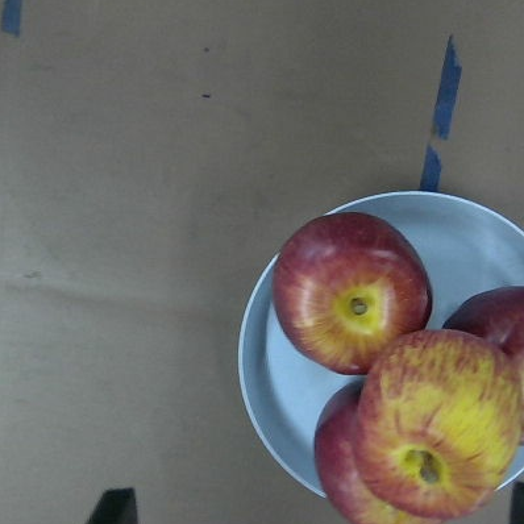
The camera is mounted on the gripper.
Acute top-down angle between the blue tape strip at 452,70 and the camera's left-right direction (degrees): 81
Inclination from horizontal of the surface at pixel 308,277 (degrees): 23
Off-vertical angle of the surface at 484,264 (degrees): 77
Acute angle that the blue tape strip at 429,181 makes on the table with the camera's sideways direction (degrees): 84
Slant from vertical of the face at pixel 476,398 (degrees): 65
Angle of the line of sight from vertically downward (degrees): 9
